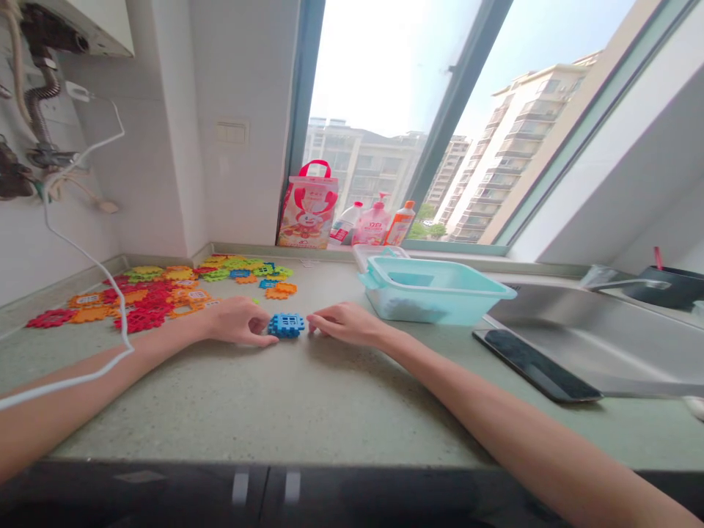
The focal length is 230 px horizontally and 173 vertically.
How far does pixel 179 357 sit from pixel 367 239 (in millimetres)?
678

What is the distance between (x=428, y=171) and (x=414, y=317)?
0.629m

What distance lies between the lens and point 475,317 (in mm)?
535

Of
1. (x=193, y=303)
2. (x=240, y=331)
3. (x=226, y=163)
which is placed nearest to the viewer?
(x=240, y=331)

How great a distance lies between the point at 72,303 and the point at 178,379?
12.87 inches

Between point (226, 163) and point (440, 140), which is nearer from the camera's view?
point (226, 163)

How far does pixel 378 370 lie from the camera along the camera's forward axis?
365mm

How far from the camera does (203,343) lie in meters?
0.310

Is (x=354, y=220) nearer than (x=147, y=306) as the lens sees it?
No

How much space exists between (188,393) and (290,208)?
60.3 cm

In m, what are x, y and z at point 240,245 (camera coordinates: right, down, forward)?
(-0.364, -0.080, 0.686)

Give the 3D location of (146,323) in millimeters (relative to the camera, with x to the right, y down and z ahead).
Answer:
(-347, 137, 315)

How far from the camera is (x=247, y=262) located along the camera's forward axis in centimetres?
62.5

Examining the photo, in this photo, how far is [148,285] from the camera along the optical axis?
0.408 m

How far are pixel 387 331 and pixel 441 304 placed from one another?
0.568ft

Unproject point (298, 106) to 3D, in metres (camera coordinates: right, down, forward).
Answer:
(-0.148, -0.583, 0.609)

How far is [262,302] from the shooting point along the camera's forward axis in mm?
453

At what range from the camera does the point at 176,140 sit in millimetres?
382

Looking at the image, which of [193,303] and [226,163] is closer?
[193,303]

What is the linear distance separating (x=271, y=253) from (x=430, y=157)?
2.098 feet

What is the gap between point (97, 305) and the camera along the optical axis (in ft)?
1.071

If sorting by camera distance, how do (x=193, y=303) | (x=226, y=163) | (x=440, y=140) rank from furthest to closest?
(x=440, y=140) > (x=226, y=163) > (x=193, y=303)

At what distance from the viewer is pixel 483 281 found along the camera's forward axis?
0.555 meters
